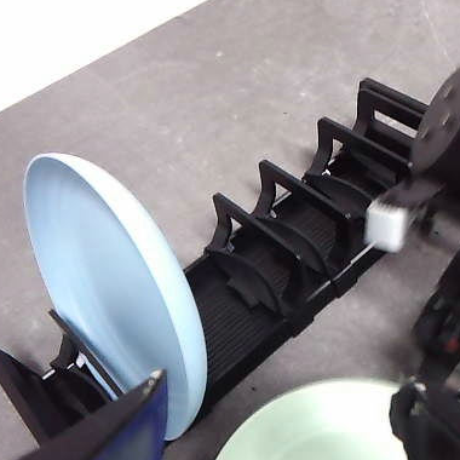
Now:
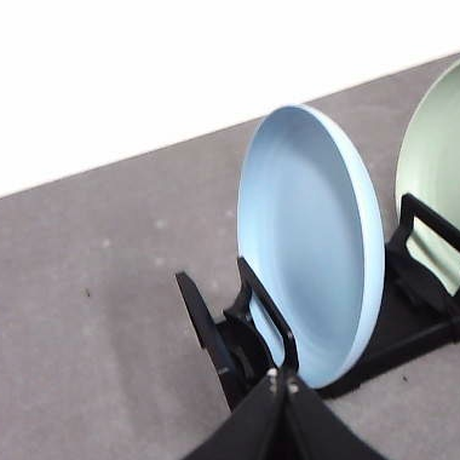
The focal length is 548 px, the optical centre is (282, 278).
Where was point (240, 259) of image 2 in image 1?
[51, 311]
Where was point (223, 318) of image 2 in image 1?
[51, 371]
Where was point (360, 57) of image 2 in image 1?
[140, 2]
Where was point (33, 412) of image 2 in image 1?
out of view
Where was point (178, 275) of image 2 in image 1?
out of view
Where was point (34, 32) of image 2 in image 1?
out of view
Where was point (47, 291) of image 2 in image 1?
out of view
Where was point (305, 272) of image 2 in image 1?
[128, 313]
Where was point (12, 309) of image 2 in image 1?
out of view
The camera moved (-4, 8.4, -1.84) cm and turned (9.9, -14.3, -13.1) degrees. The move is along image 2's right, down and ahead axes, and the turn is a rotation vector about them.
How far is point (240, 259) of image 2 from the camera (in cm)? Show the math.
Same point in image 1: (51, 311)
Lens distortion: small
With the camera's turn undone = (51, 311) rotated by (-9.9, 14.3, 13.1) degrees = (184, 366)
Shift in y = 366 − 259 = 107 px
Pixels from centre = 366 − 278 = 88 px
Depth = (focal length × move down − pixels from centre × move ahead) / shift = (548 × 8.4 − 88 × (-1.84)) / 107 = (4603.2 − (-161.92)) / 107 = 4765.12 / 107 = 44.5 cm
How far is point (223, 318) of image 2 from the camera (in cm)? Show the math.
Same point in image 1: (51, 371)
Lens distortion: small
With the camera's turn undone = (51, 371) rotated by (-9.9, 14.3, 13.1) degrees = (169, 422)
Shift in y = 422 − 318 = 104 px
Pixels from centre = 422 − 278 = 144 px
Depth = (focal length × move down − pixels from centre × move ahead) / shift = (548 × 8.4 − 144 × (-1.84)) / 104 = (4603.2 − (-264.96)) / 104 = 4868.16 / 104 = 46.8 cm
